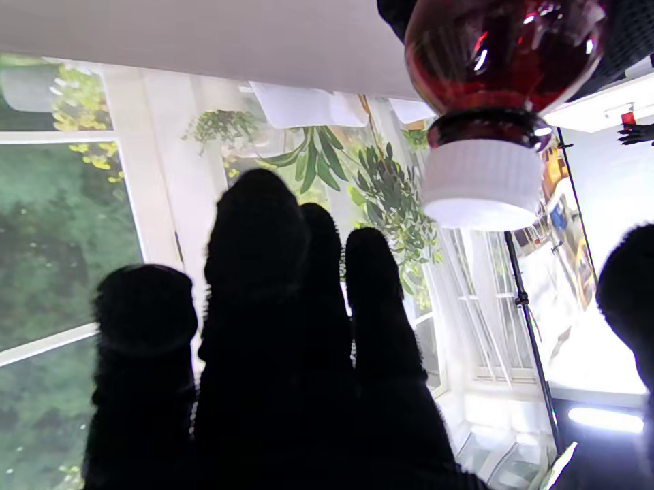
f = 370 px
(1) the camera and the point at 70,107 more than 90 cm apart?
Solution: No
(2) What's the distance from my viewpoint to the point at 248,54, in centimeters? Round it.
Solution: Roughly 47 cm
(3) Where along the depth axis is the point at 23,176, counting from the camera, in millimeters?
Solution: Roughly 345 mm
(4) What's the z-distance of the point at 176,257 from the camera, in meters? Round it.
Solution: Roughly 0.46 m
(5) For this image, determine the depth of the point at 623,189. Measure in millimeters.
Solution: Roughly 2628 mm
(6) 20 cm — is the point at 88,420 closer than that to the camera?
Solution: No
